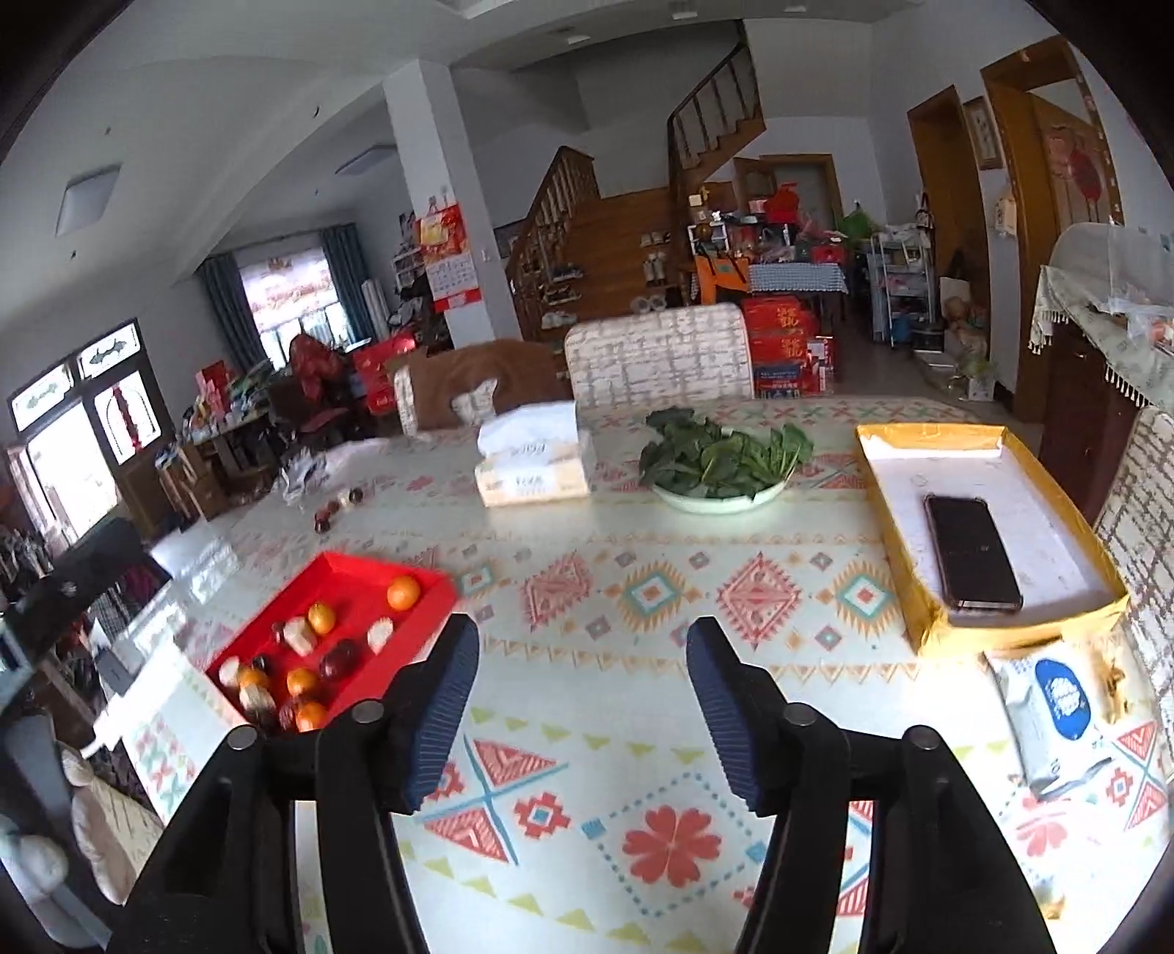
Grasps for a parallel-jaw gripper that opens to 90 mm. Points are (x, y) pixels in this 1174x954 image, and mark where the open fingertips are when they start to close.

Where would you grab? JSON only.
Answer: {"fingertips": [[291, 658], [343, 611]]}

